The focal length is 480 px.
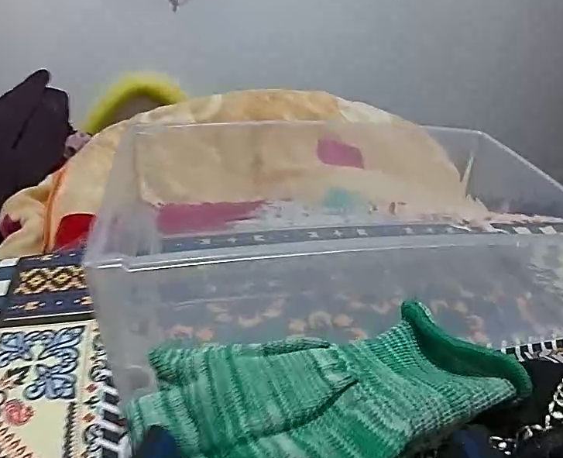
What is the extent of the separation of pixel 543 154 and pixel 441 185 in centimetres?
198.7

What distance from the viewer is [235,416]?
118 mm

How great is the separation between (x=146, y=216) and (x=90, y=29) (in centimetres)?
135.5

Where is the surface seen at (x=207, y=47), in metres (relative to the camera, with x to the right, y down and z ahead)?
(-0.247, -0.606, 1.490)

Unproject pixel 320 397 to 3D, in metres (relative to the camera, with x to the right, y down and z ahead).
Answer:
(0.010, 0.045, 0.121)

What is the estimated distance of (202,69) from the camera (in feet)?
4.990

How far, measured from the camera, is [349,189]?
13.32 inches

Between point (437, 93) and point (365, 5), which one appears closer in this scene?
point (365, 5)

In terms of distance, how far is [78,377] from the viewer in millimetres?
205

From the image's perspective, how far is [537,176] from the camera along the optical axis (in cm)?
27.5

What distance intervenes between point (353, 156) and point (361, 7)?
141.8 centimetres

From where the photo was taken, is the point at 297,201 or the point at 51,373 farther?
the point at 297,201

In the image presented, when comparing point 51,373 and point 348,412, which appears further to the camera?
point 51,373

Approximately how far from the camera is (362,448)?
0.352 feet

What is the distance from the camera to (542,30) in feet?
5.498

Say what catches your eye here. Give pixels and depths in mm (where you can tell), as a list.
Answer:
- clear plastic bin [356, 245]
- green knit gloves [309, 423]: 118 mm

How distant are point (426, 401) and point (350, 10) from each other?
1.632 meters

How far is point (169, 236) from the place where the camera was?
12.41 inches
